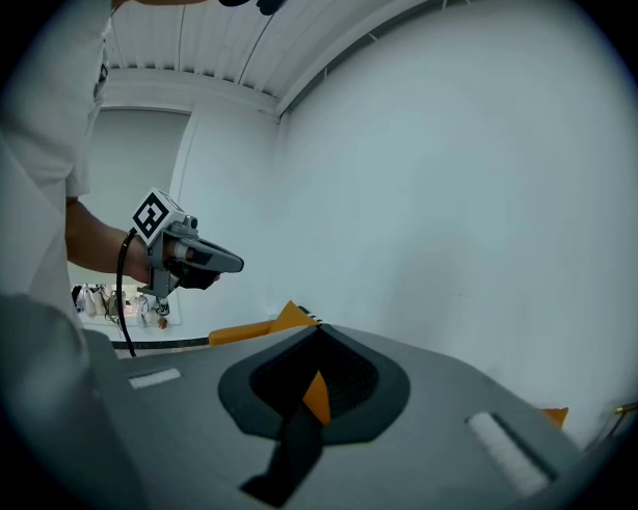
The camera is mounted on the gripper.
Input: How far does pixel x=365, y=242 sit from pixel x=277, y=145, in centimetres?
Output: 164.2 cm
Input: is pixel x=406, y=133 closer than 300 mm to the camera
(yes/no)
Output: No
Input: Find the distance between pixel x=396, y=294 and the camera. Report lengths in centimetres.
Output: 63.3 cm
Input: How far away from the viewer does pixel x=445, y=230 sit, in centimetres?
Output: 48.2 cm
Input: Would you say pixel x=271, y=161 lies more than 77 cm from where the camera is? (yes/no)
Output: Yes
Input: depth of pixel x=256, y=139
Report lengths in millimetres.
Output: 1505 mm
